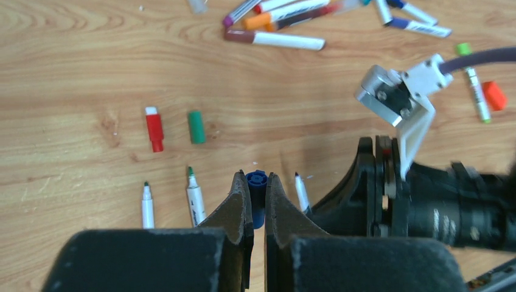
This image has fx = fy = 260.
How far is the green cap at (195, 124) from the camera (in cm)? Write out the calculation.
Actual size ~ 3.0 cm
Edge pixels: (194, 111), (198, 143)
Apparent size = sqrt((198 - 194)**2 + (143 - 111)**2) = 32 px
Depth = focal length * actual size / apparent size = 260 * 3.0 / 32 = 24.4 cm
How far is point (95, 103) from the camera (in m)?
0.226
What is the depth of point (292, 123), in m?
0.300
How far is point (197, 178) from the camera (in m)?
0.258
